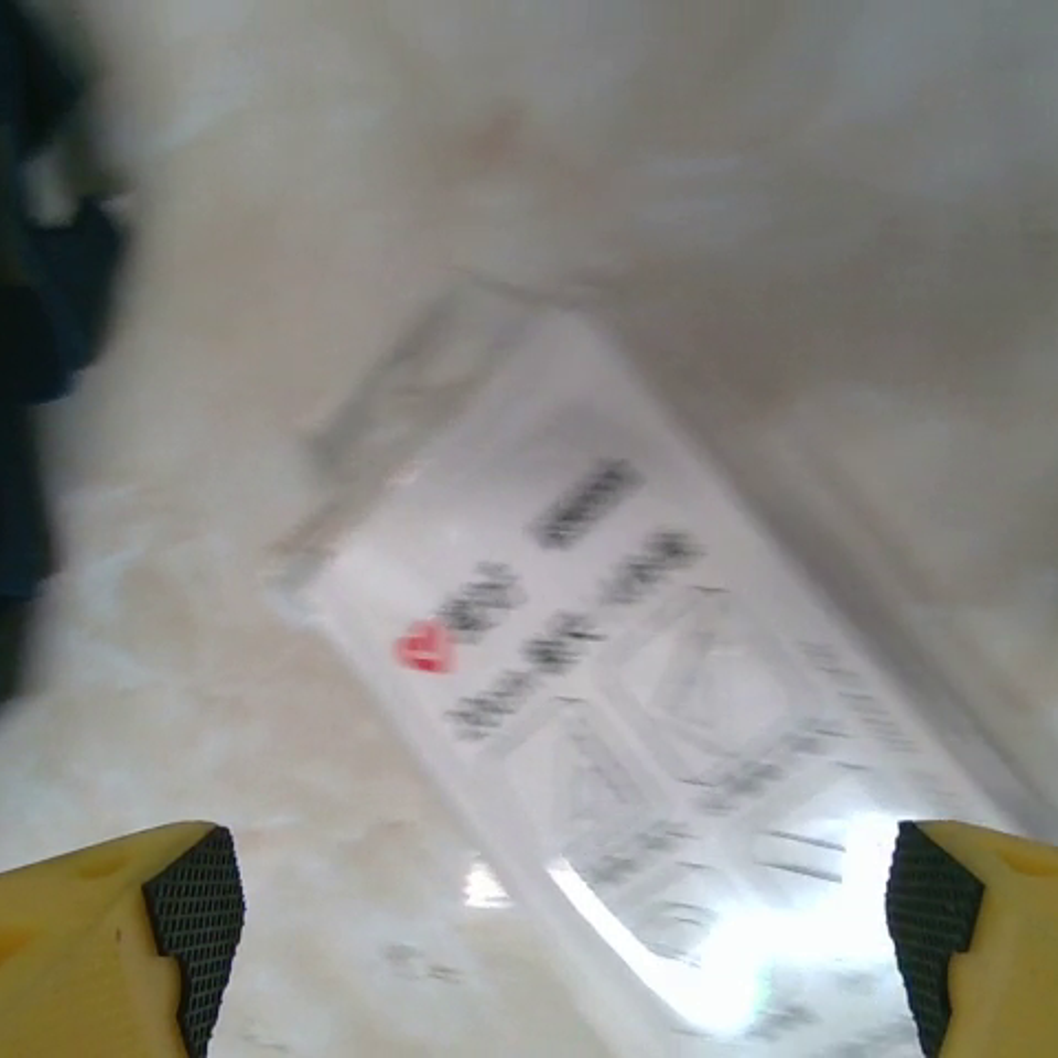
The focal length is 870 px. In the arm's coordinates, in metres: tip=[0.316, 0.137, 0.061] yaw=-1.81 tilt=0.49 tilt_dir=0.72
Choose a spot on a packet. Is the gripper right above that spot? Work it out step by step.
Packet: pixel (671, 728)
Going straight down, the gripper lands at: (690, 708)
Offset right in the picture ≈ -0.003 m
Offset up in the picture ≈ -0.004 m
Picture right, in the arm's axes = (cos(yaw), sin(yaw)) = (cos(-1.81), sin(-1.81)) = (-0.237, -0.972)
Picture up, in the arm's axes = (-sin(yaw), cos(yaw)) = (0.972, -0.237)
Move = offset right * picture right + offset up * picture up = -0.003 * (-0.237, -0.972) + (-0.004) * (0.972, -0.237) = (-0.003, 0.004) m
Target = tip + move = (0.316, 0.137) + (-0.003, 0.004) = (0.313, 0.141) m
Distance to move = sqrt((-0.003)^2 + 0.004^2) = 0.005 m
Lined up (within 0.02 m)? 0.005 < 0.02, so yes
